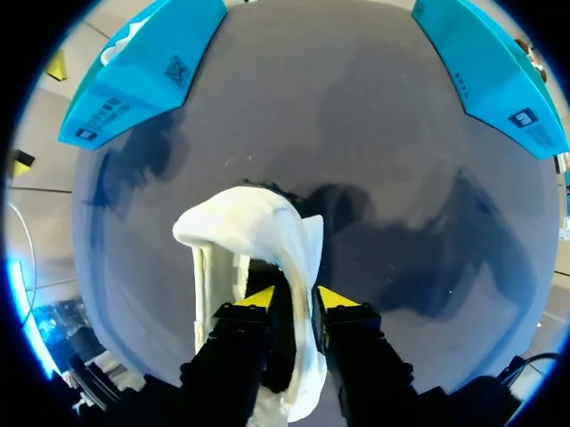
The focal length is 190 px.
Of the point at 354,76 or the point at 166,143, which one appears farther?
the point at 166,143

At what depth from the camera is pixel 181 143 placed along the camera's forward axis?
19.5 cm

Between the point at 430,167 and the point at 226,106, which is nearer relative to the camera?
the point at 430,167

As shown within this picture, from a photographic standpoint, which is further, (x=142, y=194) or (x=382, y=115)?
(x=142, y=194)

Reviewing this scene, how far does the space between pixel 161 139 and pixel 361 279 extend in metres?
0.315

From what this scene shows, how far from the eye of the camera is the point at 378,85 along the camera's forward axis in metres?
0.169

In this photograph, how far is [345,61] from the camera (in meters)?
0.172

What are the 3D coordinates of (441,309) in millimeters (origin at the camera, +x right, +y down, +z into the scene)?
(183, 115, 165)

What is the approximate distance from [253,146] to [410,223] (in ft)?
0.603

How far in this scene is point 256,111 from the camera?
18.4 centimetres

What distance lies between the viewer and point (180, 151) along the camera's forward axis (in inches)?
7.68

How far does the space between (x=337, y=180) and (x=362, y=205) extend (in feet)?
0.115

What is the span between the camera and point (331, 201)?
17.8cm

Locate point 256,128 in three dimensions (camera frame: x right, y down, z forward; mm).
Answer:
(-45, -99, 185)

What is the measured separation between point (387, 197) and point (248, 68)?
23.9 cm

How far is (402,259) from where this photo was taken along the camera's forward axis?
17.1 centimetres

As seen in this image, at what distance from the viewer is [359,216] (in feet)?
0.576

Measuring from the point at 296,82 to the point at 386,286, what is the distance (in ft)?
0.826

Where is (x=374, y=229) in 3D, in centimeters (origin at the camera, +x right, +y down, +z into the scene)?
(7.6, 1.1, 17.4)

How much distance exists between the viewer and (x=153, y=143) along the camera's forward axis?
20.1 centimetres

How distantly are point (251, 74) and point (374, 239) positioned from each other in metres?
0.249
